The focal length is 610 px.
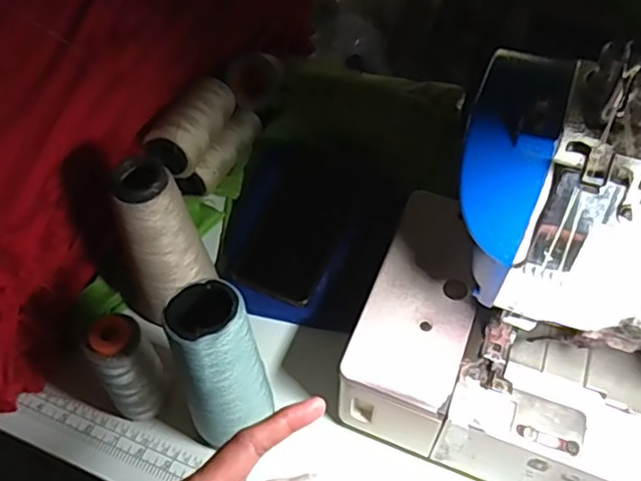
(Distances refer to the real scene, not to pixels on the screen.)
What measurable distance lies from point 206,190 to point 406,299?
0.884 feet

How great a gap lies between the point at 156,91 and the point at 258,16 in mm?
220

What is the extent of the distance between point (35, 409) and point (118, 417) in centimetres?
7.6

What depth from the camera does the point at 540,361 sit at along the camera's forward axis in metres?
0.430

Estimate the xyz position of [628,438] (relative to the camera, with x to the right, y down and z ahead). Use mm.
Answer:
(196, 126, 398)

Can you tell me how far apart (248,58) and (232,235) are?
190 mm

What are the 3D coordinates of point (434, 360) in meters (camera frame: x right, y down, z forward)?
(0.079, 0.084, 0.431)

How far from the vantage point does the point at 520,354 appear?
1.420 ft

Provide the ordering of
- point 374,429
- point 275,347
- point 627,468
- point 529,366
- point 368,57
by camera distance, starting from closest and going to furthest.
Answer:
point 627,468 < point 529,366 < point 374,429 < point 275,347 < point 368,57

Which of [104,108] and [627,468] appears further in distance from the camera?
[104,108]

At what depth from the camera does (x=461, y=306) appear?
456 mm

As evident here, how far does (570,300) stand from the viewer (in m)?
0.349

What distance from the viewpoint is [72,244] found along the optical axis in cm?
52.5

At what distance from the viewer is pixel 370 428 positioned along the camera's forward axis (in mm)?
480

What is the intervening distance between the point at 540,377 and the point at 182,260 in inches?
11.21

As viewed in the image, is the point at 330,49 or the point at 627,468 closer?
the point at 627,468

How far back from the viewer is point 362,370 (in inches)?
16.84

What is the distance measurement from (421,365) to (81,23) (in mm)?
368

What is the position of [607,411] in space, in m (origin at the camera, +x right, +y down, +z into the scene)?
(0.188, 0.112, 0.408)

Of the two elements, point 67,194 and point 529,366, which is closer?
point 529,366

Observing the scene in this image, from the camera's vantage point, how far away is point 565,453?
1.283 ft

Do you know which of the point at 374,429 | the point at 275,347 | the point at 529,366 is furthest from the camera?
the point at 275,347

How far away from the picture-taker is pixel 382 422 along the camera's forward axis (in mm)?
470
